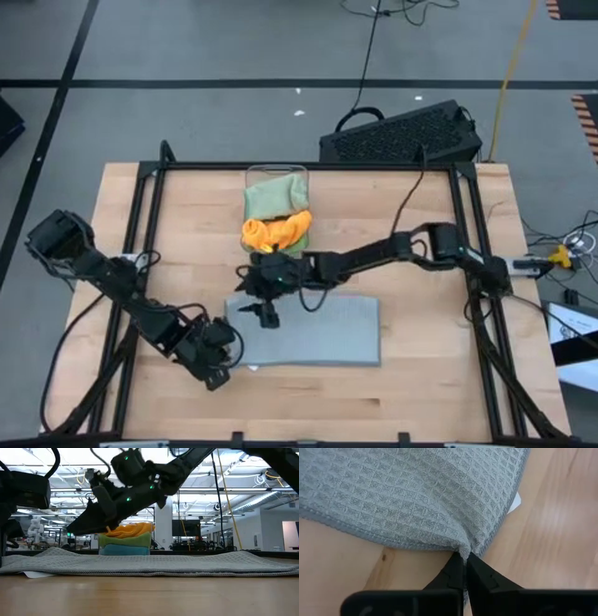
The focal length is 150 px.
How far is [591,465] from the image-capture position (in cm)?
14.7

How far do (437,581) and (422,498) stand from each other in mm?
57

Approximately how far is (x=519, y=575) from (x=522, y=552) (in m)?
0.020

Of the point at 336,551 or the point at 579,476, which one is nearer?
the point at 336,551

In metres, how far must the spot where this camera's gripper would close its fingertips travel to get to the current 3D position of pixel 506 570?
0.042

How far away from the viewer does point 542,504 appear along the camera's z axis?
13.3 centimetres

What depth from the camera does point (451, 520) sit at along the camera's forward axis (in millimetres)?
103

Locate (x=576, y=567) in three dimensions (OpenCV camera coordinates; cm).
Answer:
(12.5, 3.3, 14.7)

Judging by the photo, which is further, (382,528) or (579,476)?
(579,476)

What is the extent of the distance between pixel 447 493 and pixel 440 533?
28 millimetres

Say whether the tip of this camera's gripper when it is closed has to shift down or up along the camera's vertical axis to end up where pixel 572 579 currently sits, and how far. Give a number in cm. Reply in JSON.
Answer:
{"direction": "down", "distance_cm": 2.6}

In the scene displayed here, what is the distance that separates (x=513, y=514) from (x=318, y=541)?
0.137 meters

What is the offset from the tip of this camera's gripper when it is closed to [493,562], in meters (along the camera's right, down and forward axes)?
(0.026, 0.004, 0.012)

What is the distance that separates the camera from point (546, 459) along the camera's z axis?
132 mm

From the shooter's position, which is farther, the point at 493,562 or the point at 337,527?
the point at 493,562

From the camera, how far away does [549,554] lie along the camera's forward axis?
13.7 cm

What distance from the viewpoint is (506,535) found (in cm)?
12.4

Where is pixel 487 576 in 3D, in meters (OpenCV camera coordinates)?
(0.017, 0.020, 0.069)

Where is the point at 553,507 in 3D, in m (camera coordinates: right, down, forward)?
(0.094, -0.023, 0.137)

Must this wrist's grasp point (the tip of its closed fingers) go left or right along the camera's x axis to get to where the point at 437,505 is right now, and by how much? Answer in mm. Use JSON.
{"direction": "left", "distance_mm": 18}

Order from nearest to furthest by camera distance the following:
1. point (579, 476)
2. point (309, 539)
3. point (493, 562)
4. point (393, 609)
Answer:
point (393, 609)
point (309, 539)
point (493, 562)
point (579, 476)

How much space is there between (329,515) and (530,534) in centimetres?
14.6

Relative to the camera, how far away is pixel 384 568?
98 millimetres

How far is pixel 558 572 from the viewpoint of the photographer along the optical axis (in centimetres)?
14.1

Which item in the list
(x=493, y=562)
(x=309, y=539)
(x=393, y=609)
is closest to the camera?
(x=393, y=609)

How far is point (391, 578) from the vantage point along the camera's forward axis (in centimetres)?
10.0
